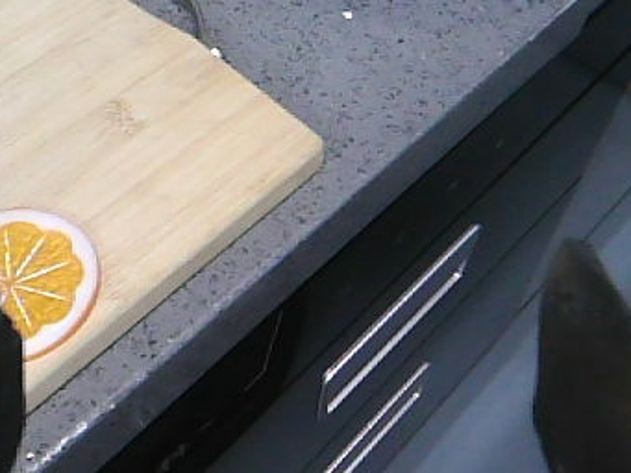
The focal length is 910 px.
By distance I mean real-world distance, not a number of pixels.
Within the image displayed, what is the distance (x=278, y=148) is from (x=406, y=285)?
26.7 centimetres

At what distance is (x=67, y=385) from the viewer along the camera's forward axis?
31.1cm

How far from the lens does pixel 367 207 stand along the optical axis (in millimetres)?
373

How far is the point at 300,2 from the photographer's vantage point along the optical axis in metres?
0.402

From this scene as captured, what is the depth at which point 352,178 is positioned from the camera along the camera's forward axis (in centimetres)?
35.4

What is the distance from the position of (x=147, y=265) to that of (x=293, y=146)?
7.1 cm

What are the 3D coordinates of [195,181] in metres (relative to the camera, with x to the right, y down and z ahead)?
(-0.045, -0.020, 0.336)

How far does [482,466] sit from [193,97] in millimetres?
912

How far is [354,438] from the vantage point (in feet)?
2.608

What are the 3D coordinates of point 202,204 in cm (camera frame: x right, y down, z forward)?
(-4.1, -1.2, 33.1)

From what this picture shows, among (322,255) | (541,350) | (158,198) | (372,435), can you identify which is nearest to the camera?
(541,350)

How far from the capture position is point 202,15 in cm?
39.1

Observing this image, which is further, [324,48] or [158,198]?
[324,48]

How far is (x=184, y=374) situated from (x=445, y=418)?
2.926 ft

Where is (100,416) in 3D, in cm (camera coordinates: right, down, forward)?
(-7.1, 6.0, 30.9)

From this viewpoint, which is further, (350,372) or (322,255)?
(350,372)

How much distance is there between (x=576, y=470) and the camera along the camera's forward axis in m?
0.101

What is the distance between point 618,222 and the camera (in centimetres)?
138.8

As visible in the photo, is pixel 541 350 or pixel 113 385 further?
pixel 113 385

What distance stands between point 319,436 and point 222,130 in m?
0.380

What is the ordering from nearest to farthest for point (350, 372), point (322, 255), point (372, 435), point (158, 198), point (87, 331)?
1. point (87, 331)
2. point (158, 198)
3. point (322, 255)
4. point (350, 372)
5. point (372, 435)

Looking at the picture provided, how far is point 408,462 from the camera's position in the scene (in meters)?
1.157

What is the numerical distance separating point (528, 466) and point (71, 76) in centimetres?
95.0
